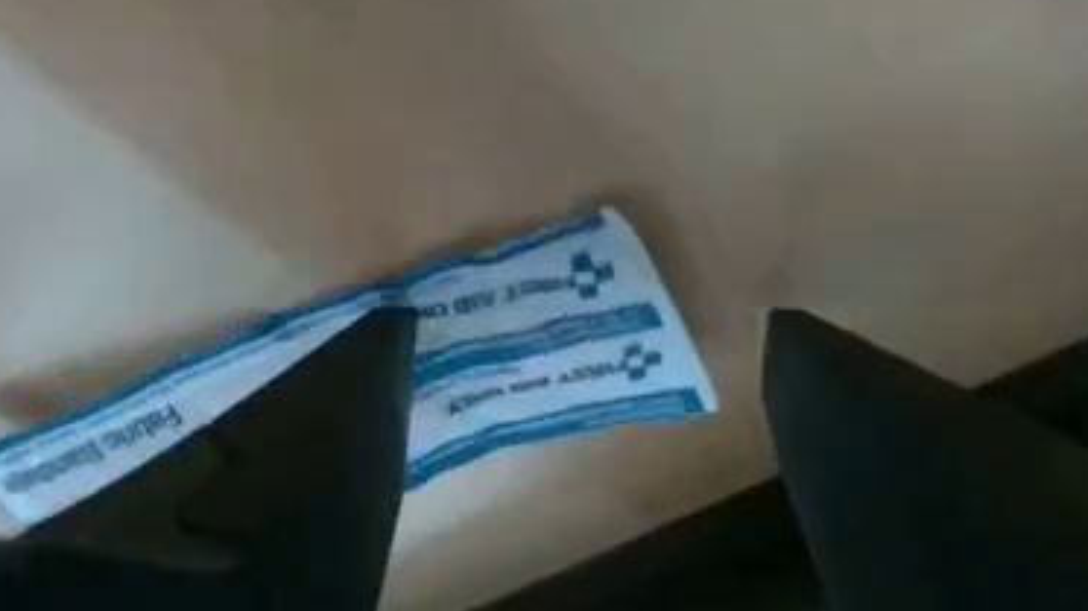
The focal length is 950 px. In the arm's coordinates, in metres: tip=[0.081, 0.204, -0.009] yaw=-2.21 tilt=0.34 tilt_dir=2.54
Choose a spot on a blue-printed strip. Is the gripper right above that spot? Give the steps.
Blue-printed strip: pixel (498, 340)
Going straight down, the gripper lands at: (591, 343)
Gap right in the image ≈ -0.011 m
Gap up in the image ≈ 0.006 m
Image right, in the arm's axes = (cos(yaw), sin(yaw)) = (cos(-2.21), sin(-2.21)) = (-0.597, -0.803)
Image up, in the arm's axes = (-sin(yaw), cos(yaw)) = (0.803, -0.597)
Move = gap right * image right + gap up * image up = -0.011 * (-0.597, -0.803) + 0.006 * (0.803, -0.597) = (0.011, 0.005) m
Goal = tip + move = (0.081, 0.204) + (0.011, 0.005) = (0.092, 0.209) m
Length of the move = sqrt(0.011^2 + 0.005^2) = 0.012 m
Lined up (within 0.02 m)? 0.012 < 0.02, so yes
